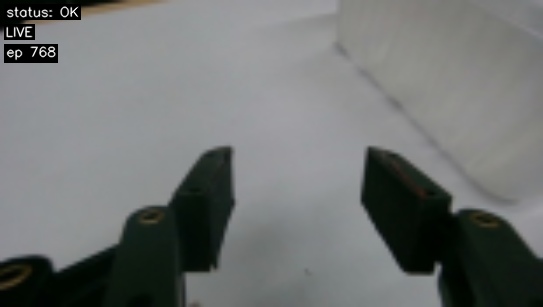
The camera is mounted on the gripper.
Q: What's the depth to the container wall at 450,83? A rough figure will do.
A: The depth is 185 millimetres.
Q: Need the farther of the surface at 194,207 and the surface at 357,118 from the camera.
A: The surface at 357,118 is the farther one.
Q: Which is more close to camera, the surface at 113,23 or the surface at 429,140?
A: The surface at 429,140, it seems.
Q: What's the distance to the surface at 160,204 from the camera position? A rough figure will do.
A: Maybe 177 millimetres.
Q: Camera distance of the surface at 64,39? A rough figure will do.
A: Around 298 millimetres.
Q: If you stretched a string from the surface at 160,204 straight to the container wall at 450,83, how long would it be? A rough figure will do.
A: Just about 206 millimetres.
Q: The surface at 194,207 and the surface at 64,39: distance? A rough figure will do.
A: It's about 335 millimetres.
